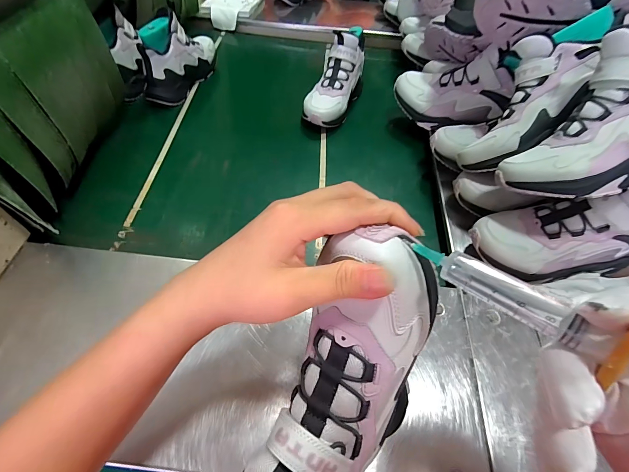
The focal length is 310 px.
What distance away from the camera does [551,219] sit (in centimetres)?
40.9

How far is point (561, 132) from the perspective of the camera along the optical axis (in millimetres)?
373

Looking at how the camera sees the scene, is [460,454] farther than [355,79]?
No

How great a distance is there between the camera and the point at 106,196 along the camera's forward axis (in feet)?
1.711

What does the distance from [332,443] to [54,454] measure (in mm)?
170

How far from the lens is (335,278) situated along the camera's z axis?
178 millimetres

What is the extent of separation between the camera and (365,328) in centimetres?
19.9

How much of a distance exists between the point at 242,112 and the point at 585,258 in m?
1.157

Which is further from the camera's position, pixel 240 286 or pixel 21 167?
pixel 21 167

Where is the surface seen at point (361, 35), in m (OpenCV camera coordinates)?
(0.100, -0.432, 0.676)

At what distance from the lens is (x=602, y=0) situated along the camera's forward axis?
0.391m

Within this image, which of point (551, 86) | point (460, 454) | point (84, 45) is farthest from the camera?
point (84, 45)

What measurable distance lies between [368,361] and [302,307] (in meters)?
0.062

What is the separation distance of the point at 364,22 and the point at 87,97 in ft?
3.470

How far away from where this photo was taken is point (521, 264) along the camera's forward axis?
0.413m

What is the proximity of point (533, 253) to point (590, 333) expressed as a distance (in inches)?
13.13

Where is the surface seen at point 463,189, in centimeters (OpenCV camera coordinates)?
(23.1, -7.2, 48.8)

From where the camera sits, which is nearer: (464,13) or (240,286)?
(240,286)

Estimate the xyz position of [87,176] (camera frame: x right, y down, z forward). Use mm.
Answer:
(-392, -103, 544)

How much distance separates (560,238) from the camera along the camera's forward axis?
40.0 cm

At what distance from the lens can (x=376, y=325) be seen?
195 mm

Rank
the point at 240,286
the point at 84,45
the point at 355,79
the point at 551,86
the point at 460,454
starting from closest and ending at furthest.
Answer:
the point at 240,286, the point at 460,454, the point at 551,86, the point at 84,45, the point at 355,79

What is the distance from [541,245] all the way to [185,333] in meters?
0.432
